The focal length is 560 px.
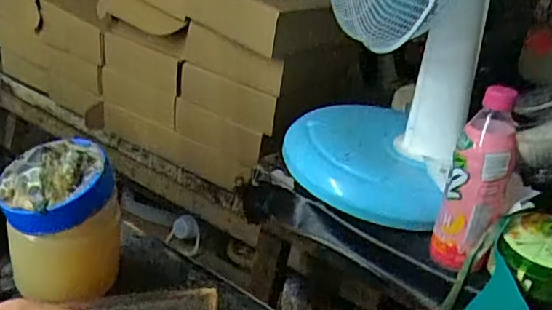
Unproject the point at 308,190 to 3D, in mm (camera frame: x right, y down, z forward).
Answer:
(43, 46, 737)

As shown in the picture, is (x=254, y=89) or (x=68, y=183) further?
(x=254, y=89)

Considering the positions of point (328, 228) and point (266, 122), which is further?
point (266, 122)

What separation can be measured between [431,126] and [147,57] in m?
0.594

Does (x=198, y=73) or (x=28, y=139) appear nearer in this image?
(x=198, y=73)

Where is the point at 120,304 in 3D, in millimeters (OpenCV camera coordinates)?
(-105, 101, 371)

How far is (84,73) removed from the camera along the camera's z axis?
1.261 meters

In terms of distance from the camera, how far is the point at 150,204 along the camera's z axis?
1.760 m

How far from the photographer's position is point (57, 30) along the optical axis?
4.126 feet

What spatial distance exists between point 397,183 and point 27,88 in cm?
109.0

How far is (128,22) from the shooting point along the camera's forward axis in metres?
1.099

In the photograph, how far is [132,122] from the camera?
1185 millimetres

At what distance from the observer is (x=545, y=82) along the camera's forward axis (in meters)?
0.833

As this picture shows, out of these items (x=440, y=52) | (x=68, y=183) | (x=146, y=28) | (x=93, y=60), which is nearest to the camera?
(x=68, y=183)

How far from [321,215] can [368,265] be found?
88 millimetres

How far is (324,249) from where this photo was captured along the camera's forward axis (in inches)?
29.14

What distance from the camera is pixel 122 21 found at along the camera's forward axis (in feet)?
3.605

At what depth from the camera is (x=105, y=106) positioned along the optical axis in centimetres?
121.5

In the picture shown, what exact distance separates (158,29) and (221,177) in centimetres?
32.4

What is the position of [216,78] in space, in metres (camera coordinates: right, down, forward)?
(-0.106, -0.135, 0.990)

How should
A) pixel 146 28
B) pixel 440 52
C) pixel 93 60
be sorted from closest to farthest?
pixel 440 52
pixel 146 28
pixel 93 60

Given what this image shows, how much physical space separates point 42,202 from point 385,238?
462 millimetres

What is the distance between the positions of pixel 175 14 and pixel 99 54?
0.813 feet
